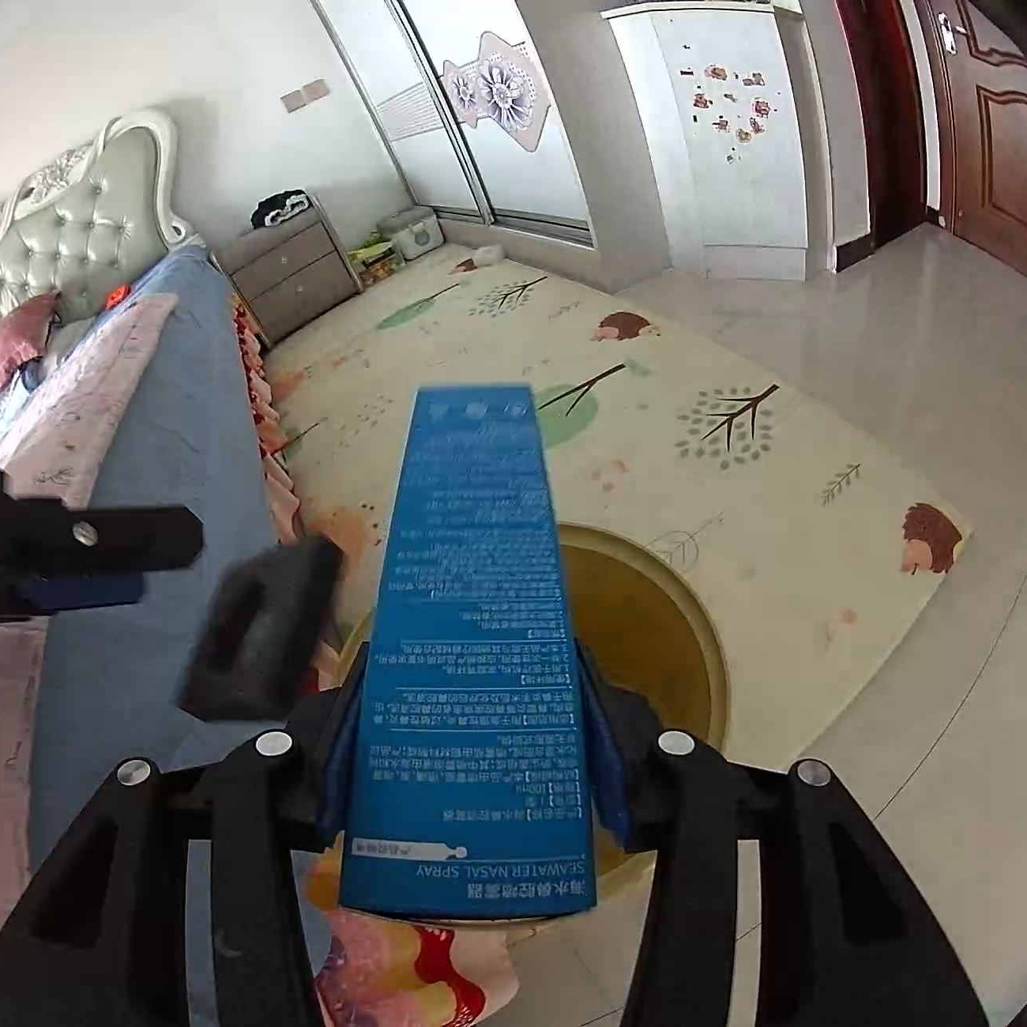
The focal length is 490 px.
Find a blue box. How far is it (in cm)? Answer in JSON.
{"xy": [469, 803], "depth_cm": 7.9}
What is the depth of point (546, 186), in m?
1.045
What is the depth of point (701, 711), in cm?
27.6
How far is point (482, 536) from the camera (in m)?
0.126
